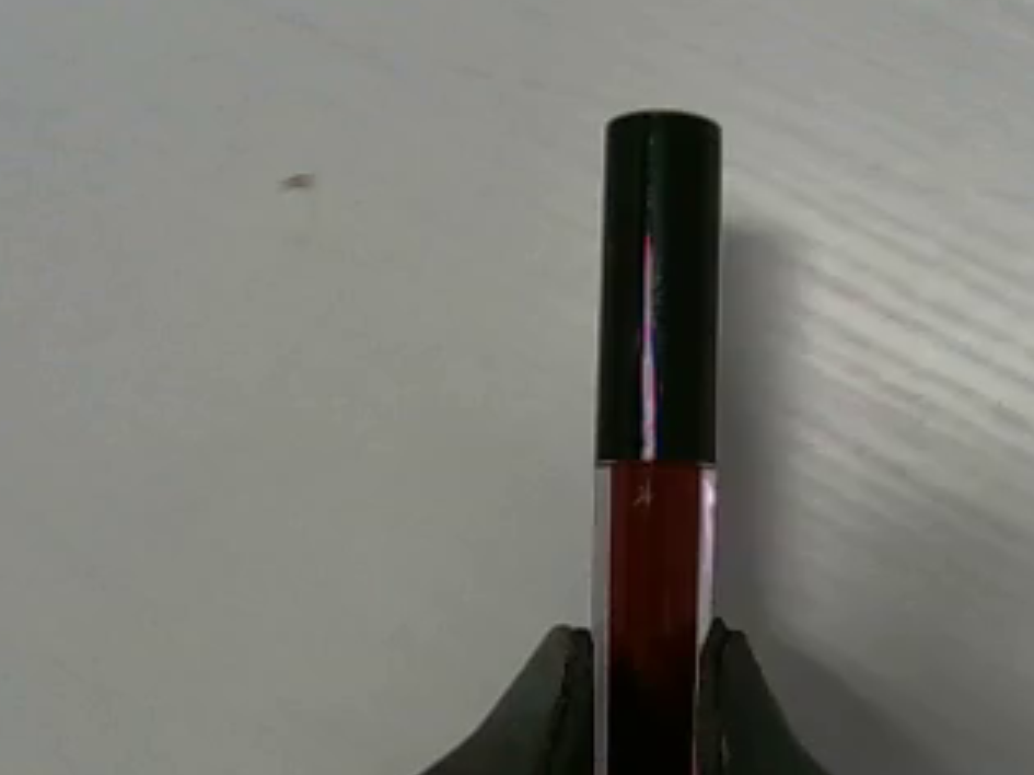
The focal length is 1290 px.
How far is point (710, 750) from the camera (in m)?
0.108
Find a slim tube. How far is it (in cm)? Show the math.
Position in the image: (654, 484)
Edge pixels: (596, 583), (711, 585)
Apparent size = √((711 - 596)² + (585 - 583)²) = 115 px
Actual size ≈ 1.2 cm
Distance = focal length · actual size / apparent size = 1290 · 1.2 / 115 = 13.5 cm
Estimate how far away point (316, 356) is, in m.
0.186
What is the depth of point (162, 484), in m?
0.190
